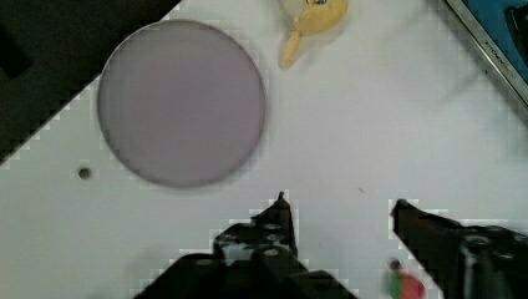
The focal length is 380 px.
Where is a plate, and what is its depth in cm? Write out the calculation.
Pixel: (181, 104)
Opposite edges: (181, 19), (181, 186)
Apparent size = 186 - 19 = 167 px
Real size ~ 24.0 cm
Distance = focal length * real size / apparent size = 380 * 24.0 / 167 = 54.6 cm
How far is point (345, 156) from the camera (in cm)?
58.1
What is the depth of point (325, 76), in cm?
58.1
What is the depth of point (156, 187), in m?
0.566
